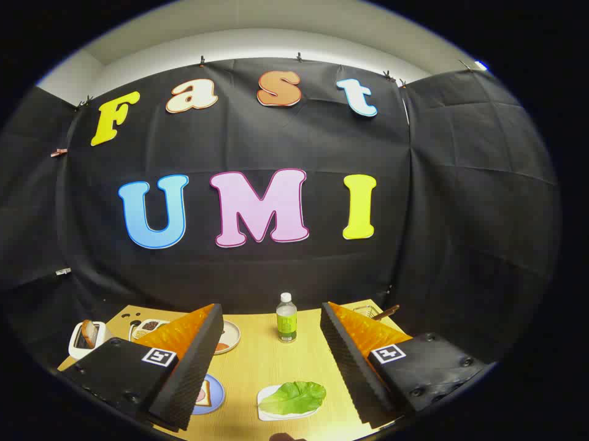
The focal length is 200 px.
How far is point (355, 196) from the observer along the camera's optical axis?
831 mm

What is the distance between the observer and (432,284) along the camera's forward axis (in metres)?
0.795

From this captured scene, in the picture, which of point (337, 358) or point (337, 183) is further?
point (337, 183)

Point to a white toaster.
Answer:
[85,339]

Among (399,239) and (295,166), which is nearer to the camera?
(295,166)

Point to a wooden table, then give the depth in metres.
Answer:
[255,361], 0.451 metres

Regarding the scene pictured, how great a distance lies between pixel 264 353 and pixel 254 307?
1.015 feet

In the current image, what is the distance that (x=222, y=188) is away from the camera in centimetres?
71.3

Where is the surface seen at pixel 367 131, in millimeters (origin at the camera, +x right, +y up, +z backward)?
(349, 471, -809)

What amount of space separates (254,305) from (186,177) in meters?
0.676

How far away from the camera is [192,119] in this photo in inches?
25.73

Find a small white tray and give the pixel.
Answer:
(265, 415)

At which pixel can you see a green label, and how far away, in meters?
(286, 320), 0.524 meters

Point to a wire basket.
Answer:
(373, 312)

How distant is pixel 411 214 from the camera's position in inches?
35.16

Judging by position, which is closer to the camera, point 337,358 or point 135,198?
point 337,358

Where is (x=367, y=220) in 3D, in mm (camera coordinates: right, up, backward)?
(325, 4, -858)

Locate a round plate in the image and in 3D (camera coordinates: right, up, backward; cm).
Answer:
(230, 339), at (-20.8, -46.8, -55.2)

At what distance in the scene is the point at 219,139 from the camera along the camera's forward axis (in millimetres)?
688

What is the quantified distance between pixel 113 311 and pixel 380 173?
5.323 ft

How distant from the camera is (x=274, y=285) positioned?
80.0 centimetres

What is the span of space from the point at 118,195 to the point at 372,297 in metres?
1.342

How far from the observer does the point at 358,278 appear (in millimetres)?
882
